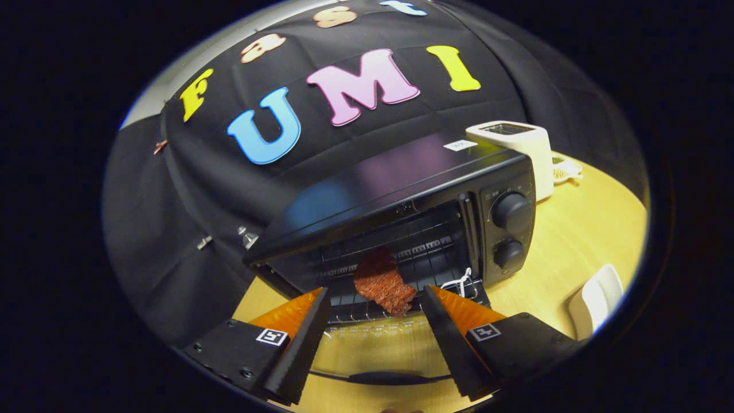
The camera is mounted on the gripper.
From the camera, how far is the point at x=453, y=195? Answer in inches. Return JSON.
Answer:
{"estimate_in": 4.8}
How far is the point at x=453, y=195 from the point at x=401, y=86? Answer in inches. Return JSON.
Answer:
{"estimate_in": 25.5}
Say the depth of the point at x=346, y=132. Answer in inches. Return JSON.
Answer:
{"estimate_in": 23.8}
